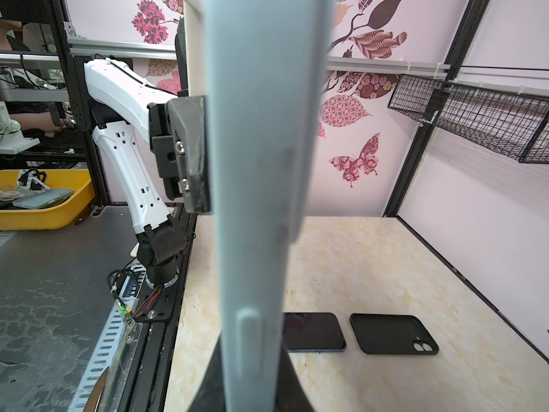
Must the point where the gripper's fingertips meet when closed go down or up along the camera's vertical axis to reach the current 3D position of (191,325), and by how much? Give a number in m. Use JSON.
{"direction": "down", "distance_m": 0.169}

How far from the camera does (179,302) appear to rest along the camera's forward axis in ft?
1.55

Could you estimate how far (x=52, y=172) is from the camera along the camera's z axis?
695mm

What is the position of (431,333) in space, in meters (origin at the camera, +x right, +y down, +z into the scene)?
(0.314, 0.241, 0.520)

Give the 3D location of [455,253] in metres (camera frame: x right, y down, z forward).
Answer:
(0.509, 0.125, 0.729)

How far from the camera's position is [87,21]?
19.27 inches

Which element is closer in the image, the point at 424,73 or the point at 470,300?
the point at 470,300

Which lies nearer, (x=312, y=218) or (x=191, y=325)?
(x=191, y=325)

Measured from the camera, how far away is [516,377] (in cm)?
47.7

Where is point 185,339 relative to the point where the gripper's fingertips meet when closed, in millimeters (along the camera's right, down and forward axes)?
(-153, 182, 320)

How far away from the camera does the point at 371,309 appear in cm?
54.2

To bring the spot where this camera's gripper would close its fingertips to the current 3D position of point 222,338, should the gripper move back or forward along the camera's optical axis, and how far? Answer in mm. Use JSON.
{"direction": "back", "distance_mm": 46}

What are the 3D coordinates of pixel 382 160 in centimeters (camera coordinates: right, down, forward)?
(36.9, -15.0, 84.5)

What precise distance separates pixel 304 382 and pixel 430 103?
0.79 meters

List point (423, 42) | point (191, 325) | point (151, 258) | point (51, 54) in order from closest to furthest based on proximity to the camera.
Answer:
point (151, 258) → point (191, 325) → point (51, 54) → point (423, 42)

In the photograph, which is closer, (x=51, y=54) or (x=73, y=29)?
(x=73, y=29)

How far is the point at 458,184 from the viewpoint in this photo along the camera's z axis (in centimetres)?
72.2

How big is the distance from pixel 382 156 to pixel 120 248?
0.85 meters

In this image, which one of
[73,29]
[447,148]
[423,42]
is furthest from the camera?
[447,148]

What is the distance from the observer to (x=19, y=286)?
1.401 feet

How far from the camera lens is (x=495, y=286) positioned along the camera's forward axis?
63.7cm

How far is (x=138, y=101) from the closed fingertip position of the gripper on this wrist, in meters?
0.32

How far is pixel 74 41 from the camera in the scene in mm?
484

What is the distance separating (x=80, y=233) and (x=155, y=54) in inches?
19.20

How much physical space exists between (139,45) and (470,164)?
3.016 ft

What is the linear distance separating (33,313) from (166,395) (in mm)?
301

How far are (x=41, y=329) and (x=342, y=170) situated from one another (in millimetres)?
857
